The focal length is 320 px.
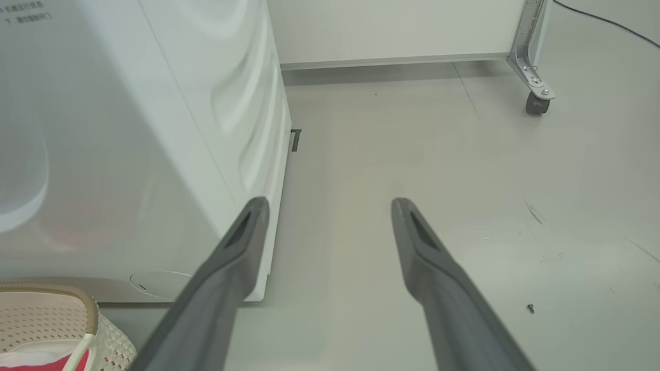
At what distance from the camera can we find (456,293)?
7.5 centimetres

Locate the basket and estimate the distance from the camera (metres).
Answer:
(5, 294), 0.381 metres

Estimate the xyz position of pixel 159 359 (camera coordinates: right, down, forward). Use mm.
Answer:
(-33, 34, 57)

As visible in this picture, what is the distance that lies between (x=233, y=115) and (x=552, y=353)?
1.795ft

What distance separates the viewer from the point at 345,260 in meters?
0.555

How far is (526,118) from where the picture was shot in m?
0.795

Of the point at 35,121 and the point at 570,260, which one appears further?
the point at 570,260

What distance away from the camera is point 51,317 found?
414 mm

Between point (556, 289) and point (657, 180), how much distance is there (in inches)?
14.64

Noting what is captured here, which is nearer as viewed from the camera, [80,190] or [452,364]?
[452,364]

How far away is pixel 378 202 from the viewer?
2.113 ft

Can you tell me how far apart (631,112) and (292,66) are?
875 mm

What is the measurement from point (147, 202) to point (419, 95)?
2.588ft

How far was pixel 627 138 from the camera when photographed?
2.376 ft

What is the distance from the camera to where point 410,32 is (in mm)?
828

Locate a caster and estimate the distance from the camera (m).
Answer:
[537, 102], 0.766 m

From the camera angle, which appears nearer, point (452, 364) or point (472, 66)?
point (452, 364)

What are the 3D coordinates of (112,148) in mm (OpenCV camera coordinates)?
(-174, -30, 241)

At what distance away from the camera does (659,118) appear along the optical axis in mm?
769
